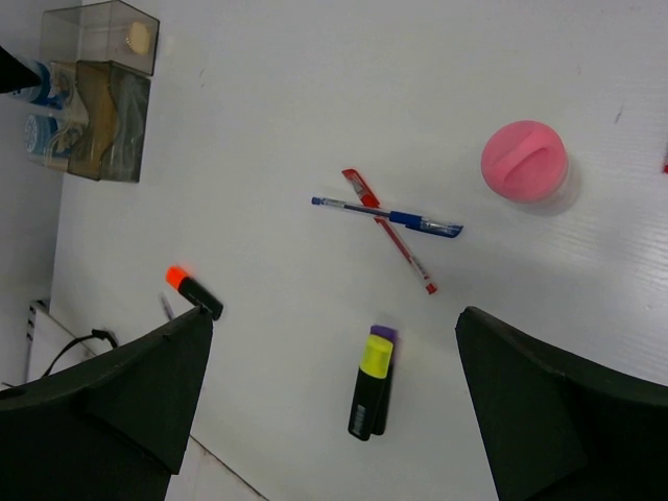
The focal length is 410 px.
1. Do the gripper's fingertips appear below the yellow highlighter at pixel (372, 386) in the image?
No.
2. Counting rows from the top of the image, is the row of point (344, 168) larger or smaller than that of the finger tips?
Smaller.
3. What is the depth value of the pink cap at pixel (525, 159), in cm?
20.7 centimeters.
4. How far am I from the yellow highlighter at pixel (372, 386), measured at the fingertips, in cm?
24.7 centimeters.
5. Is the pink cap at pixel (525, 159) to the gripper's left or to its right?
Right.
